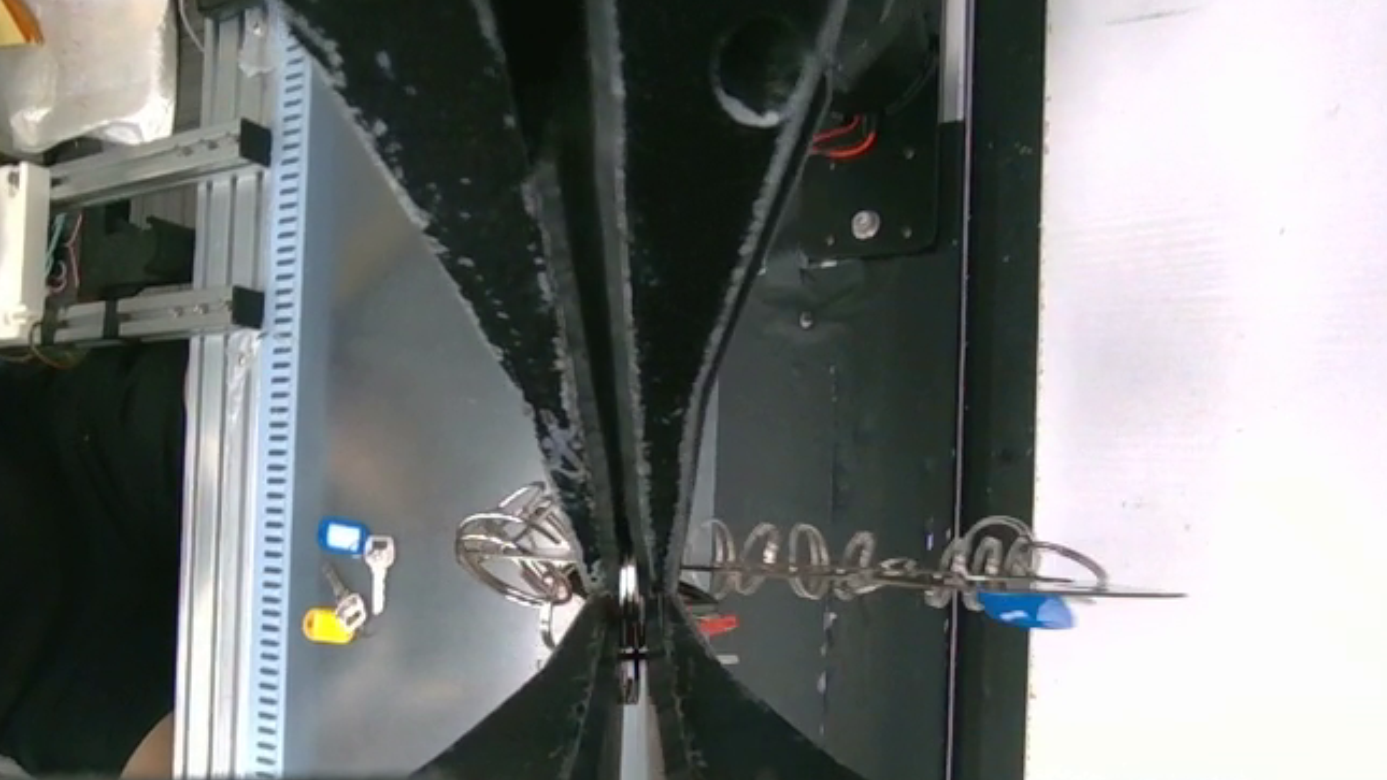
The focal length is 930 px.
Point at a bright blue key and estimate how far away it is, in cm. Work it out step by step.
Location: (1024, 609)
Opposite edges: (983, 609), (1071, 612)
Apparent size = √((1071 − 983)² + (612 − 609)²) = 88 px
True size ≈ 3.8 cm
Distance from the camera = focal length × true size ÷ apparent size = 930 × 3.8 ÷ 88 = 40.2 cm
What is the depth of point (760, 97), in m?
0.082
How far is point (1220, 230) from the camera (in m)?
0.404
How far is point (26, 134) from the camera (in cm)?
217.5
